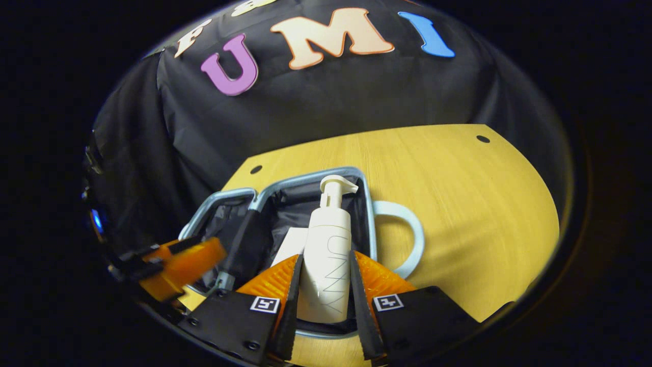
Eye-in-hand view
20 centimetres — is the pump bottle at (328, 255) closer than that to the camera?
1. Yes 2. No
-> 1
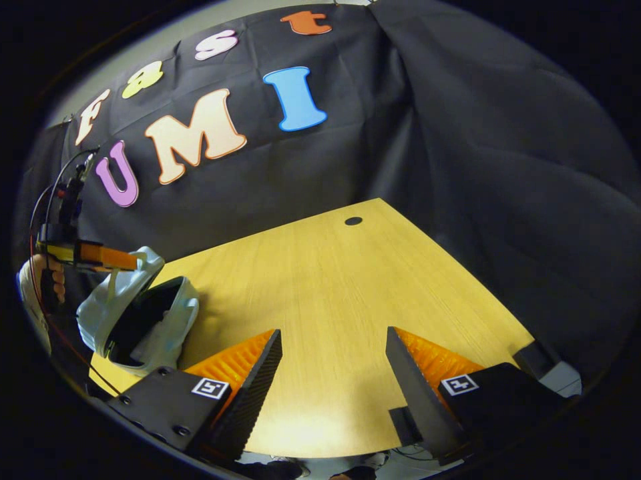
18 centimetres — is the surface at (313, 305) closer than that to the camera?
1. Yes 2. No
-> 2
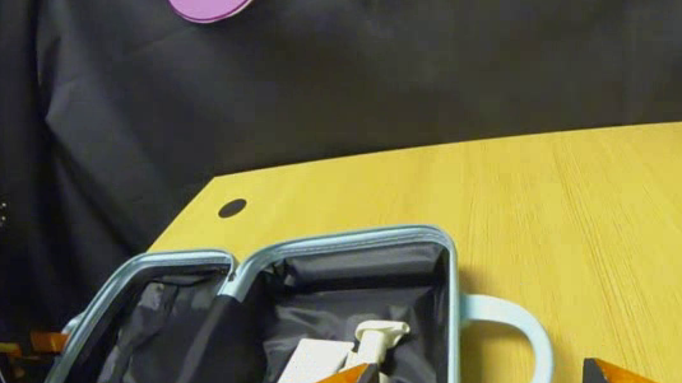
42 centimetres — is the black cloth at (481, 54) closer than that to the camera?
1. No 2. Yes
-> 1
